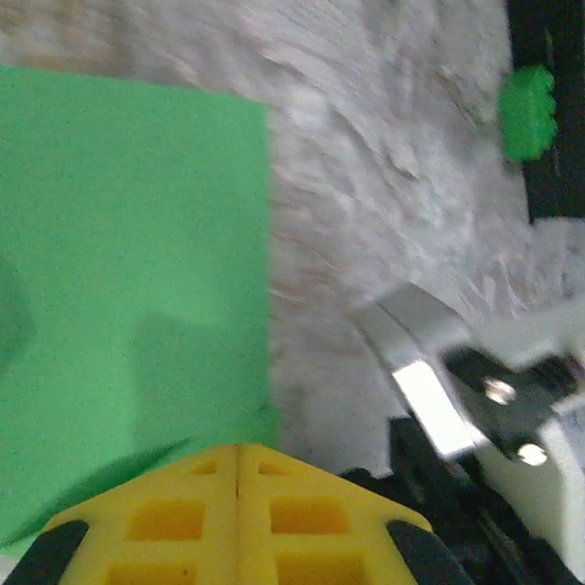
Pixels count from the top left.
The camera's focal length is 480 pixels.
How far do you reckon the tiny green block near (529, 104) is from the green sheet near (98, 206)? Approximately 12.0 inches.
I'm trying to tell which is farther from the camera, the green sheet near (98, 206) or the tiny green block near (529, 104). The tiny green block.
From end to end, how long is the tiny green block near (529, 104)? Approximately 2.3 inches.
